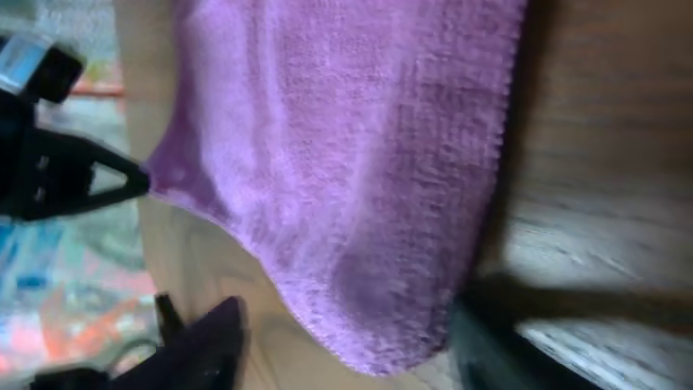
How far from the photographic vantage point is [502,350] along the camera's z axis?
0.064 m

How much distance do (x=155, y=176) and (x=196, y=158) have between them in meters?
0.034

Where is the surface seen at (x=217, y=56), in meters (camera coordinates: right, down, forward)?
(-0.081, -0.087, 0.224)

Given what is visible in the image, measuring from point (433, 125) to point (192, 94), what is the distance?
0.260m

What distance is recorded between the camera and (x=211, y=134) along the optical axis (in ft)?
0.834

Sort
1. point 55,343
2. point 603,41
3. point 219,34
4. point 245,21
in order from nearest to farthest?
point 603,41 → point 245,21 → point 219,34 → point 55,343

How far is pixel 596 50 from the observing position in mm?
63

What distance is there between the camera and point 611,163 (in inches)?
2.48

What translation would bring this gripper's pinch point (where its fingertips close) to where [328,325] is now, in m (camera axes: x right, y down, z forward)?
(-0.004, 0.002, 0.004)

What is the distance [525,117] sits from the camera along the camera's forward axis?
7.4 centimetres

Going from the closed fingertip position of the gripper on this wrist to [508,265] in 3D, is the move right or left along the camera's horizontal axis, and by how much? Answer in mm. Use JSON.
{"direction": "right", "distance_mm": 39}

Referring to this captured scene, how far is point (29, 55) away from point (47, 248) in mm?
1074

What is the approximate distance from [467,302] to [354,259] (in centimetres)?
3.0

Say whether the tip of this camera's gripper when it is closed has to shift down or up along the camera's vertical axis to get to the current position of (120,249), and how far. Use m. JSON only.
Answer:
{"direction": "down", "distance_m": 0.150}

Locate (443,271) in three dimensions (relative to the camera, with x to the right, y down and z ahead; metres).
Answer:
(0.023, 0.018, 0.082)

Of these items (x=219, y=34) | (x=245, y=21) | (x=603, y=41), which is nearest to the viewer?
(x=603, y=41)

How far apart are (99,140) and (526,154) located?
1244 millimetres

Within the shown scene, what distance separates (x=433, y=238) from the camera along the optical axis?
0.080 meters

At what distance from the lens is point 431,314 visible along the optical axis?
85mm

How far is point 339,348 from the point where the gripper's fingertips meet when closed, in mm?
8

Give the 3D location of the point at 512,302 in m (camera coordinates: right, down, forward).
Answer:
(0.040, 0.026, 0.082)

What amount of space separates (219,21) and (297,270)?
0.168 meters

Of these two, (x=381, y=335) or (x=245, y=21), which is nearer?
(x=381, y=335)

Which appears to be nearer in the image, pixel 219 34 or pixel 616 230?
pixel 616 230

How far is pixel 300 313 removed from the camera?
0.114m

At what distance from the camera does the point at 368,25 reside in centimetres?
10.9
